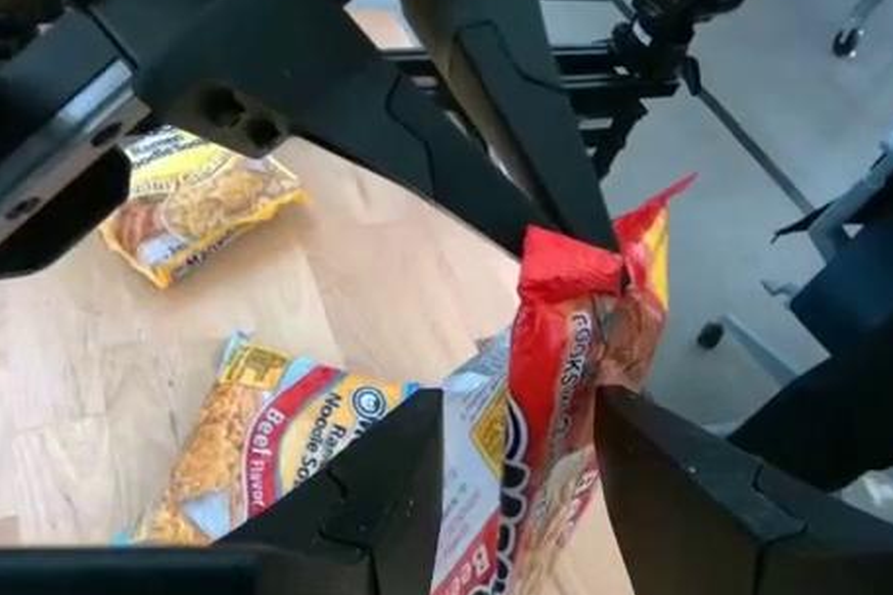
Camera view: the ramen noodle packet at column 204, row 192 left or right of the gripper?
left
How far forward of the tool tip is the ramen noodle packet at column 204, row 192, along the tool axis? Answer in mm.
328mm
